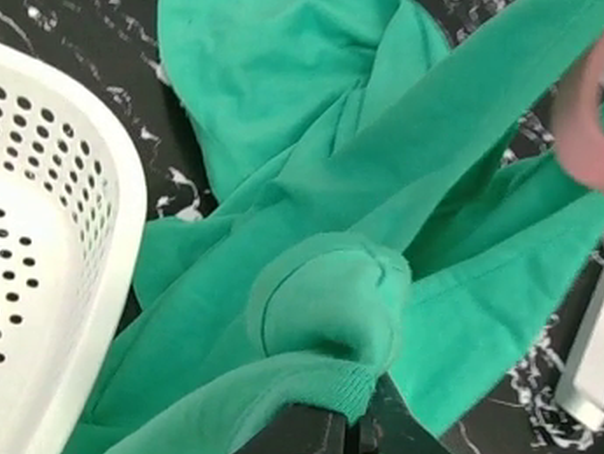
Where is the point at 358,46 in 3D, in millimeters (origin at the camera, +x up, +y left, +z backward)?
(130, -42, -506)

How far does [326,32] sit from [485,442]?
0.993 feet

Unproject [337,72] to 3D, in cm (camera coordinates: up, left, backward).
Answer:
(10.8, -2.6, -49.3)

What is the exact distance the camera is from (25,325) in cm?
35.4

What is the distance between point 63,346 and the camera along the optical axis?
12.64 inches

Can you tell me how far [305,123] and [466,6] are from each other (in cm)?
23.7

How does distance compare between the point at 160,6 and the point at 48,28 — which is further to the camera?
the point at 160,6

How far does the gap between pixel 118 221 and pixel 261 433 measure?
224 millimetres

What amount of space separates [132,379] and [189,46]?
0.235m

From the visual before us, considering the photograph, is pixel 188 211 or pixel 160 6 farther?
pixel 160 6

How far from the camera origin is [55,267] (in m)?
0.371

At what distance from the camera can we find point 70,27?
457 mm

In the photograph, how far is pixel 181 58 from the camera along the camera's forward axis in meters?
0.466

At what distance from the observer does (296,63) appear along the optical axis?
48.4cm

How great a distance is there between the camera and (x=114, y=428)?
12.96 inches

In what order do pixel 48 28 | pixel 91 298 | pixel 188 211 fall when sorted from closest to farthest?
pixel 91 298 < pixel 188 211 < pixel 48 28

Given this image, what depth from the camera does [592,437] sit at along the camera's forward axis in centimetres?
43.9

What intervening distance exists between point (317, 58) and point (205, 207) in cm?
14.4

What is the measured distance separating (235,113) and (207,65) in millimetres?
39

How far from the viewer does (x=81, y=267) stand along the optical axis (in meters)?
0.364

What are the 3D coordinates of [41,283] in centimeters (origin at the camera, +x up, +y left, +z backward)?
(-3.0, 13.5, -36.6)

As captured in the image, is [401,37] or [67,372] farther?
[401,37]

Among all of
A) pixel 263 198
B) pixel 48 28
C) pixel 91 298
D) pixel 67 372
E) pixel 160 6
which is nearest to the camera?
pixel 67 372
